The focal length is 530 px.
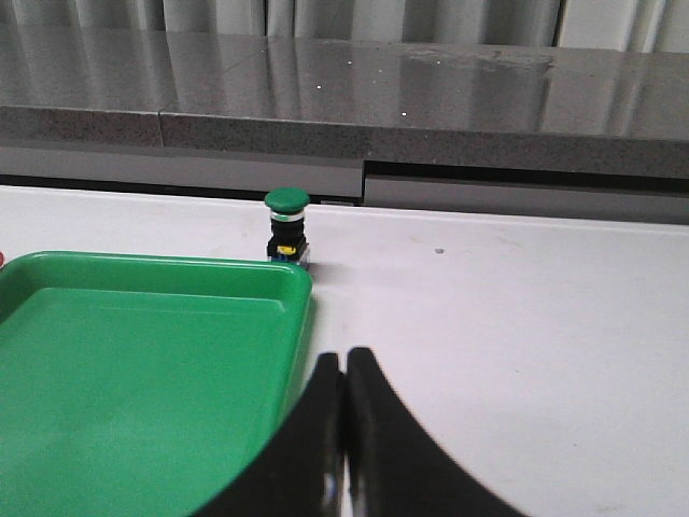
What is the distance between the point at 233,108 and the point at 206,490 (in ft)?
1.401

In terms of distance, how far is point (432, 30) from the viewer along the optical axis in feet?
3.758

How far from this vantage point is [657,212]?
585 mm

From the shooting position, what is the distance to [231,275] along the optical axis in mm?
439

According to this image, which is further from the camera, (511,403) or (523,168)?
(523,168)

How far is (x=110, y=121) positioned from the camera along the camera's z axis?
583 millimetres

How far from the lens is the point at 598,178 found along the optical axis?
580 mm

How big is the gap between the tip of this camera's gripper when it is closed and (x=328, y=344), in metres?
0.283

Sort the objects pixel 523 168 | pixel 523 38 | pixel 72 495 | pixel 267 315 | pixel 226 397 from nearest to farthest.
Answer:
pixel 72 495
pixel 226 397
pixel 267 315
pixel 523 168
pixel 523 38

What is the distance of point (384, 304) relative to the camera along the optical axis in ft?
1.452

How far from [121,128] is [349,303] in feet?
1.103

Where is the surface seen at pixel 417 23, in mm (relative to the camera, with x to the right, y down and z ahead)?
(162, -475, 1138)

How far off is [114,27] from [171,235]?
2.449 feet

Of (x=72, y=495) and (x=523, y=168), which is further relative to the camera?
(x=523, y=168)

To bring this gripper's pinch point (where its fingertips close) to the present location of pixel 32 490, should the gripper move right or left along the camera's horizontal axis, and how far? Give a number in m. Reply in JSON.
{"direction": "left", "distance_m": 0.167}

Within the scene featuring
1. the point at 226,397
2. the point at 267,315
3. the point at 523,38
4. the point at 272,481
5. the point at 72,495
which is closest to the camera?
the point at 272,481

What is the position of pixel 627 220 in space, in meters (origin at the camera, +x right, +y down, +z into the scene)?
(0.316, -0.029, 0.592)

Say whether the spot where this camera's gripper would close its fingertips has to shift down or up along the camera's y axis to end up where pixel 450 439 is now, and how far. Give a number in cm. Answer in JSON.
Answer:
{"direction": "down", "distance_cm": 8.5}

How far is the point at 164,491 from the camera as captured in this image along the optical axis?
286 millimetres

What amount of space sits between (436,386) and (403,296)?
10.6cm

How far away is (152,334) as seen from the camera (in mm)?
400

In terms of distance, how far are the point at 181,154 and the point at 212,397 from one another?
34.4cm

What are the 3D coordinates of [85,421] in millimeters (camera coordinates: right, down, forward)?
(-156, 107, 327)

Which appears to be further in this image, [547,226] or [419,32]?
[419,32]

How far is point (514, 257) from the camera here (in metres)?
0.513

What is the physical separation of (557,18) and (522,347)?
0.937 meters

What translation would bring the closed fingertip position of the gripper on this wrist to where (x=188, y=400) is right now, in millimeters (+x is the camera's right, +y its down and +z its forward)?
(-101, 67, 227)
